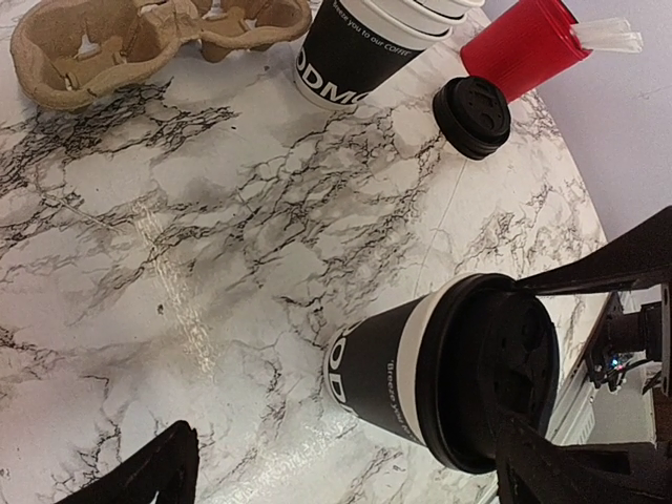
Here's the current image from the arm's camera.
[request] Numbering the items starting from the image's right edge, which gets number 1, the brown cardboard carrier or the lid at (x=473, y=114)?
(A) the brown cardboard carrier
(B) the lid
[reply] (B)
[request] Reading this photo right to left, which comes first, the lid or the brown cardboard carrier?
(A) the brown cardboard carrier
(B) the lid
[reply] (B)
[request] Is `depth(the brown cardboard carrier) - depth(the lid)` negative or positive?
(A) positive
(B) negative
[reply] (B)
